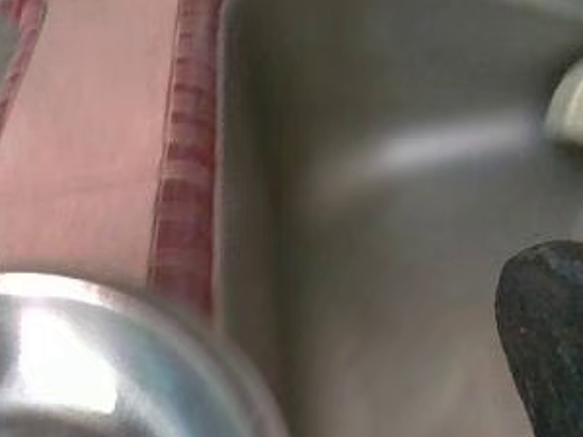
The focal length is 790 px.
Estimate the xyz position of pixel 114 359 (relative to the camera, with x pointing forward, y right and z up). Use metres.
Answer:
(0.169, -0.039, -0.031)

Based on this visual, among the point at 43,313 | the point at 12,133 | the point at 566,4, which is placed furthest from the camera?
the point at 566,4

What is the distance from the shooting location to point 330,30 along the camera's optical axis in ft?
1.34

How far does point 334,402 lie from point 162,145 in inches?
6.87

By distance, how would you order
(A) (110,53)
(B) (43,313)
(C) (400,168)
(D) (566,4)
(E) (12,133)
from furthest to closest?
(C) (400,168) > (D) (566,4) > (A) (110,53) > (E) (12,133) > (B) (43,313)

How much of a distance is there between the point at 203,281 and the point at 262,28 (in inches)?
8.08

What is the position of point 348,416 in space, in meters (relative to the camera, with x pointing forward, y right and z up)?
(0.369, 0.025, -0.091)

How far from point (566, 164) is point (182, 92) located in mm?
253

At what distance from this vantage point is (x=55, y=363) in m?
0.18

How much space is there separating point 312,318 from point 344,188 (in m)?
0.09

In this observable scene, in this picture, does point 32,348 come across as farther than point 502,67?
No

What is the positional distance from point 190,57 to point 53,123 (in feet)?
0.19

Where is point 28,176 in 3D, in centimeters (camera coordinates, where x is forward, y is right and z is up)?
(25.7, -9.0, 1.4)

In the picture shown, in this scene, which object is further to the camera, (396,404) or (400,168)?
(400,168)

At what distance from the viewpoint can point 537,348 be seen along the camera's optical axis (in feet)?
0.32

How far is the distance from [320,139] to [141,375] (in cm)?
29.6

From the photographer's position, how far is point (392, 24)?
16.19 inches

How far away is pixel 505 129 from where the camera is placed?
0.46 meters

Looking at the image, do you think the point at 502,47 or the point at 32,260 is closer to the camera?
the point at 32,260

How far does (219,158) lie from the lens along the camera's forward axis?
26.3 cm

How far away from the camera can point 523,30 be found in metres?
0.42

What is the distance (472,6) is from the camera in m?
0.41

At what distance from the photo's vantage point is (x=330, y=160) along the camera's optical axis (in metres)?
0.45
